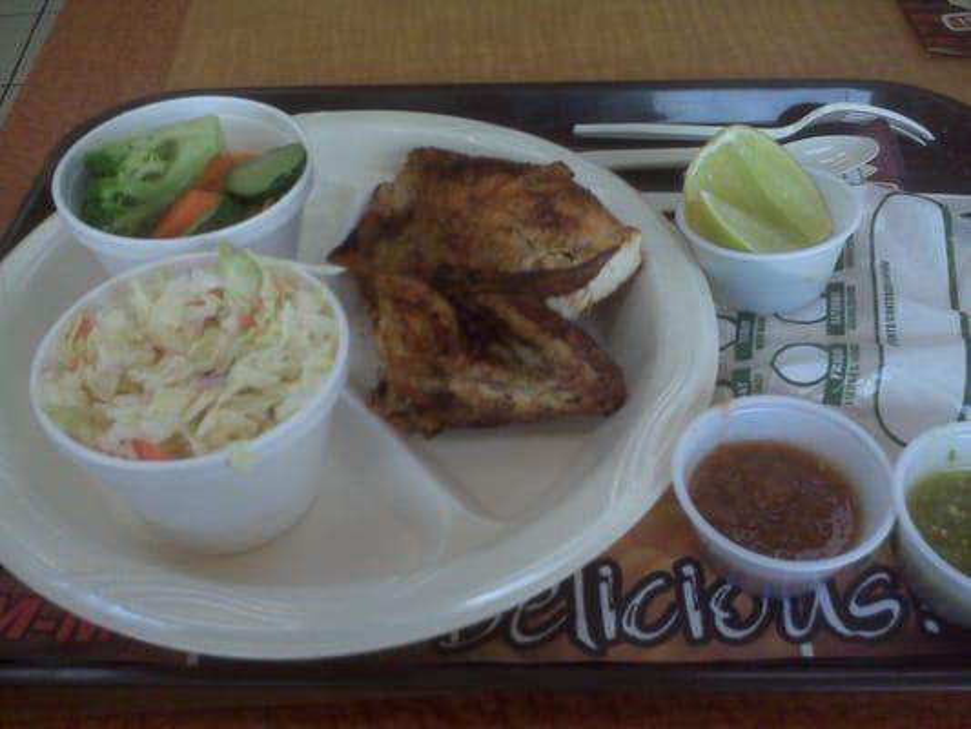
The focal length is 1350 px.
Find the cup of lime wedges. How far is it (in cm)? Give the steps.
Pixel: (764, 223)
Endpoints: (705, 146), (818, 296)
Span in pixels = sqrt((818 - 705)^2 + (296 - 146)^2) = 188 px
True span ≈ 7.0 cm
Distance from the camera = focal length * true span / span in pixels = 1350 * 7.0 / 188 = 50.3 cm
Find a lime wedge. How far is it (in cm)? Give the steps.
Pixel: (753, 195)
Endpoints: (693, 163), (829, 234)
Span in pixels = sqrt((829 - 693)^2 + (234 - 163)^2) = 153 px
True span ≈ 5.8 cm
Distance from the camera = focal length * true span / span in pixels = 1350 * 5.8 / 153 = 51.2 cm
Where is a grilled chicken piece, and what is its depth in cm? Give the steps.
Pixel: (490, 225)
Endpoints: (367, 214), (636, 239)
Span in pixels = sqrt((636 - 367)^2 + (239 - 214)^2) = 270 px
True span ≈ 9.9 cm
Distance from the camera = focal length * true span / span in pixels = 1350 * 9.9 / 270 = 49.5 cm
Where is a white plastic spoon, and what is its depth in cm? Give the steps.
Pixel: (802, 150)
Endpoints: (583, 157), (879, 150)
Span in pixels = sqrt((879 - 583)^2 + (157 - 150)^2) = 296 px
True span ≈ 12.6 cm
Distance from the camera = focal length * true span / span in pixels = 1350 * 12.6 / 296 = 57.5 cm
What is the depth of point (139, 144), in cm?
50.5
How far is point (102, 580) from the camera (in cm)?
41.2
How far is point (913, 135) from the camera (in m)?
0.593
